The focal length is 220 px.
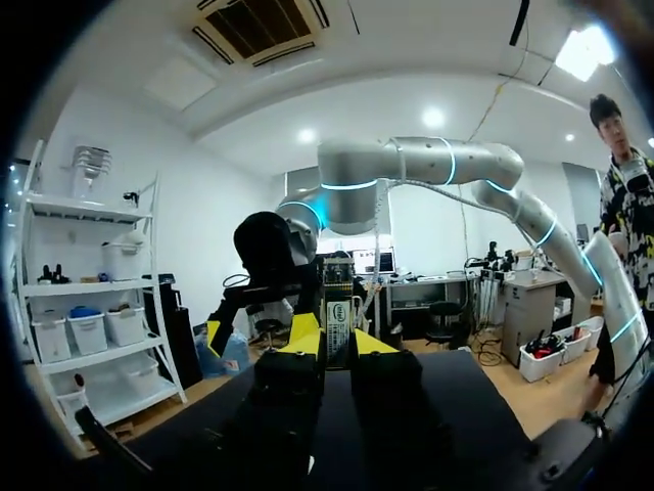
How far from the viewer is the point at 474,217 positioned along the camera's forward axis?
2602mm

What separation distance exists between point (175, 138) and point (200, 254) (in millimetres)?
1334

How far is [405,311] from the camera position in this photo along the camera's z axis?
2.539 m

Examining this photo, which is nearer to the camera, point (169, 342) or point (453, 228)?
point (169, 342)

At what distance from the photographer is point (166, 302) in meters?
1.391

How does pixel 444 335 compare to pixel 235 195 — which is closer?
pixel 444 335

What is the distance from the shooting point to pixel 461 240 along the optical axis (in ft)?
8.707

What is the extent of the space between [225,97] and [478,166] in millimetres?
2070

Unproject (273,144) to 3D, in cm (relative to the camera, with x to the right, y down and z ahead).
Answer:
(-79.2, -130.7, 236.3)

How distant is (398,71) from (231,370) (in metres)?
3.051

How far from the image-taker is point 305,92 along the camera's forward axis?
1.481 meters

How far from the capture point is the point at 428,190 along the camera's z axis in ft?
9.219

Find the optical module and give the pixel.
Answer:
[338,322]

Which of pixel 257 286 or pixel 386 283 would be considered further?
pixel 386 283

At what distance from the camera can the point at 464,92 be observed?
1321mm

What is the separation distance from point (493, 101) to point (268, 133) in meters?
2.447

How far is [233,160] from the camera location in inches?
100.91

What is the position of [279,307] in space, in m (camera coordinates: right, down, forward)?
(-0.903, 0.898, 3.208)
